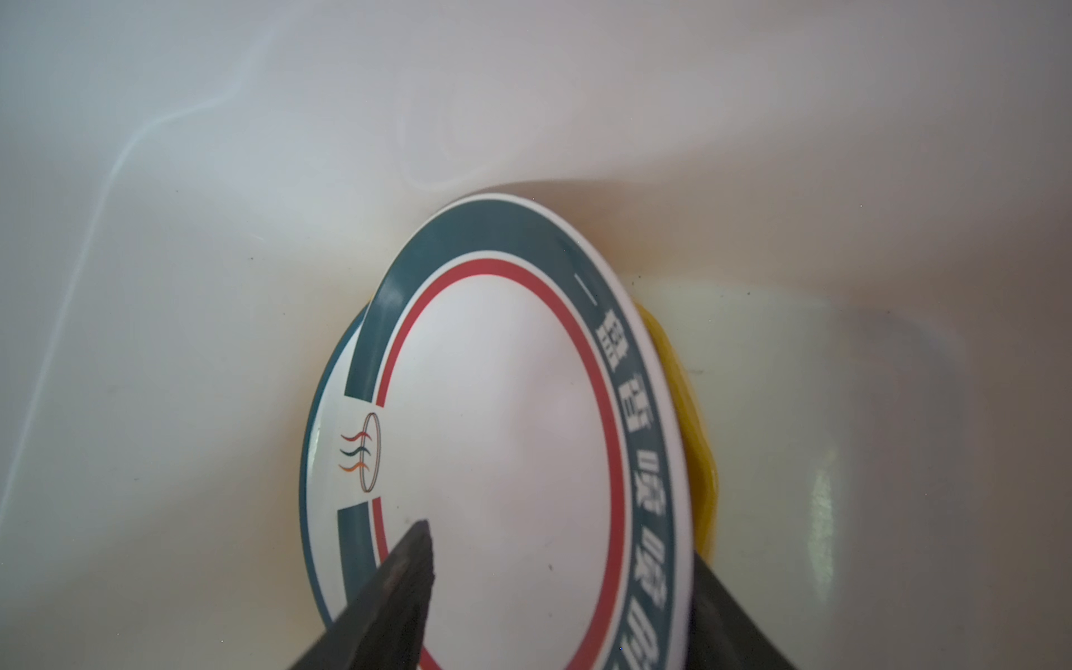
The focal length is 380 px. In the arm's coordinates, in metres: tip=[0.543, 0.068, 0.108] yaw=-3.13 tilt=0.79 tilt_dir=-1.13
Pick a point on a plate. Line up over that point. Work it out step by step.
Plate: at (493, 420)
Where the gripper would land: (557, 530)
Offset right in the image ≈ -0.029 m
Offset up in the image ≈ 0.029 m
Image right, in the arm's axes = (cos(yaw), sin(yaw)) = (cos(-3.13), sin(-3.13)) = (-1.000, -0.012)
Image up, in the arm's axes = (-sin(yaw), cos(yaw)) = (0.012, -1.000)
Move = offset right × image right + offset up × image up = -0.029 × (-1.000, -0.012) + 0.029 × (0.012, -1.000) = (0.029, -0.029) m
New position = tip + move = (0.543, 0.068) + (0.029, -0.029) = (0.572, 0.039) m
Distance to move = √(0.029² + (-0.029)²) = 0.041 m
Lined up before the move (within 0.02 m)? 0.041 ≥ 0.02, so no
